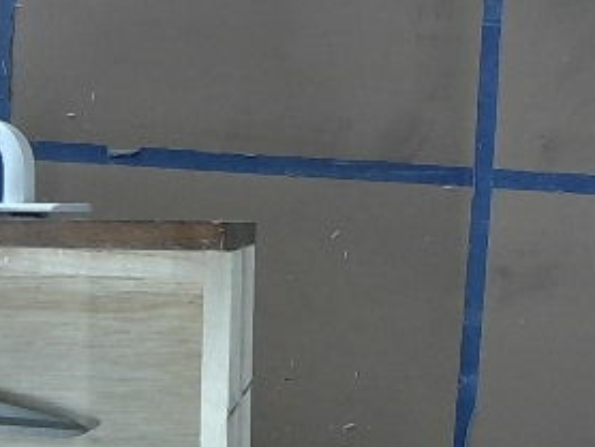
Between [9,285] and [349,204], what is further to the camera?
[349,204]

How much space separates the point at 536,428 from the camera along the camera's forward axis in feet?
1.635

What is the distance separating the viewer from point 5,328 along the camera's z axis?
1.277 feet

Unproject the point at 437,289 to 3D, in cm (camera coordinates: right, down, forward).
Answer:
(7.1, 3.3, 49.7)

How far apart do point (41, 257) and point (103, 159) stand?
16.4cm

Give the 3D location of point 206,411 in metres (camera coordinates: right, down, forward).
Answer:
(-0.030, 0.062, 0.336)

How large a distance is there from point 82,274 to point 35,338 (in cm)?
3.2

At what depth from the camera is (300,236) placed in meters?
0.501

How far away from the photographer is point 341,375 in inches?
19.87

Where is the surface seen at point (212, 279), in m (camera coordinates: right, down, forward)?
(-0.028, 0.019, 0.337)

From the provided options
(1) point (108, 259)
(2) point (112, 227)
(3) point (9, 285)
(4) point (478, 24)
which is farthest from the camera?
(4) point (478, 24)

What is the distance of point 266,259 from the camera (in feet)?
1.650

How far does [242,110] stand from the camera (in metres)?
0.498

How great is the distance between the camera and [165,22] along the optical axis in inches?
19.60

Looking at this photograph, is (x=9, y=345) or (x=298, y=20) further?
(x=298, y=20)

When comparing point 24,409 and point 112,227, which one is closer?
point 112,227

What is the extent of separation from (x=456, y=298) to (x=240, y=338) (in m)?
0.164

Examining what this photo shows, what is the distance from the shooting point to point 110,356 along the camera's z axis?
1.265ft

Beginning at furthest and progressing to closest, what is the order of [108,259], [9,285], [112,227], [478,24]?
1. [478,24]
2. [9,285]
3. [108,259]
4. [112,227]

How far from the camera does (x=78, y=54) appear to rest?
0.503 m

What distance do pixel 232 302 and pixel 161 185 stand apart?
0.181 meters

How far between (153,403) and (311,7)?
21.4 cm

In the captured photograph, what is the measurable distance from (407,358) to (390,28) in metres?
0.165
